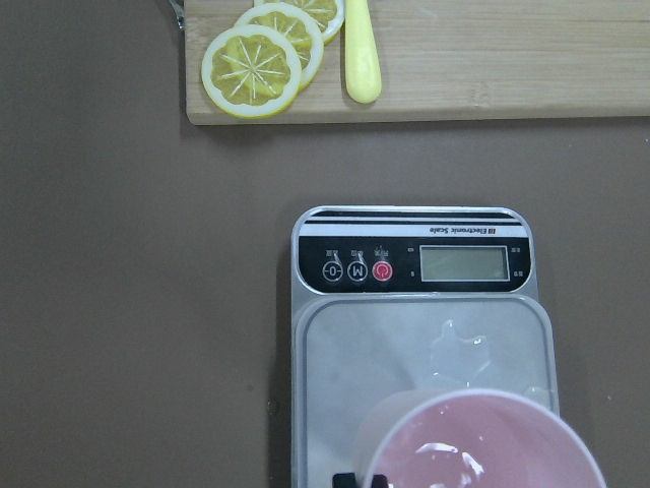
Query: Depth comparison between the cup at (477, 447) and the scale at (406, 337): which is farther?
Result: I think the scale.
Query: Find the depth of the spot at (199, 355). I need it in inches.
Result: Its depth is about 10.9 in.
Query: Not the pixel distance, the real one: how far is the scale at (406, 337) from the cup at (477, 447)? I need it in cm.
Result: Looks like 6.4 cm.
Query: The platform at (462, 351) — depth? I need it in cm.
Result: Roughly 25.8 cm from the viewpoint.
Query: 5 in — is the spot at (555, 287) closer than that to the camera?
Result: no
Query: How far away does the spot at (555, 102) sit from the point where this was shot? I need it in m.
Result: Maybe 0.312 m.
